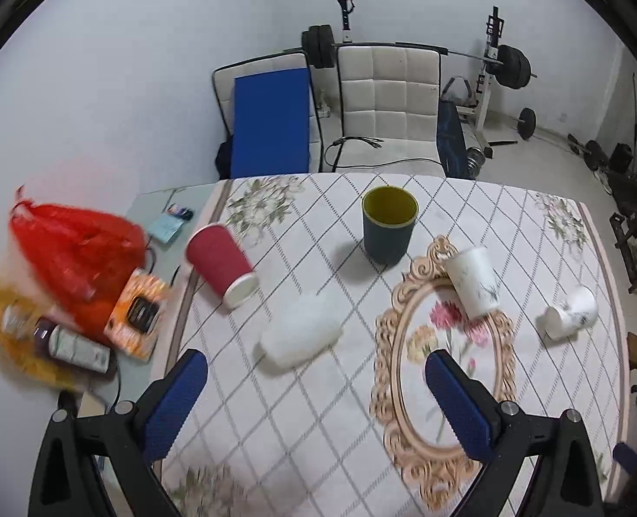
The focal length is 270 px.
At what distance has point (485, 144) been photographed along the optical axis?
1.584 metres

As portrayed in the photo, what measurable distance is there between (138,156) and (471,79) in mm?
2271

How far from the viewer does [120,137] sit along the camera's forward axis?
1.723 ft

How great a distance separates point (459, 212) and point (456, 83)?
76.05 inches

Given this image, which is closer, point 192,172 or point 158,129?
point 158,129

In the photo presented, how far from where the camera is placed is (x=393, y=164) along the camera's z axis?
968 millimetres

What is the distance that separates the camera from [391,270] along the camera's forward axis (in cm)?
40.1

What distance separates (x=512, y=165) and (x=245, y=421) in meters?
2.170

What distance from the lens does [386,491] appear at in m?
0.235

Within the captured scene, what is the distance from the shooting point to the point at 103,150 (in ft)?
1.562

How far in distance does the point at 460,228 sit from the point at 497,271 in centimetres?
10.1

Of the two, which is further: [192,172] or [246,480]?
[192,172]

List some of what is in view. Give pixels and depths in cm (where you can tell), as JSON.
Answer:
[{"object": "barbell rack", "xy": [493, 52]}, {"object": "translucent white cup", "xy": [302, 329], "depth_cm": 30.8}, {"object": "red paper cup", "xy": [222, 260], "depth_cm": 37.0}, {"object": "bottle", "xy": [74, 347]}, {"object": "orange packet", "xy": [139, 312], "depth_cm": 36.3}, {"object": "white quilted chair", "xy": [389, 104], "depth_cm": 93.7}]

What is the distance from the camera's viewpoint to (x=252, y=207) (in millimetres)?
513

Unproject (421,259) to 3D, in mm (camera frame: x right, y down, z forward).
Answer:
(163, 1, 403)

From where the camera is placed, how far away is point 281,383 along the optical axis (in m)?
0.336

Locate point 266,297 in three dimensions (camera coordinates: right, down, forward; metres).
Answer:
(-0.081, 0.060, 0.408)
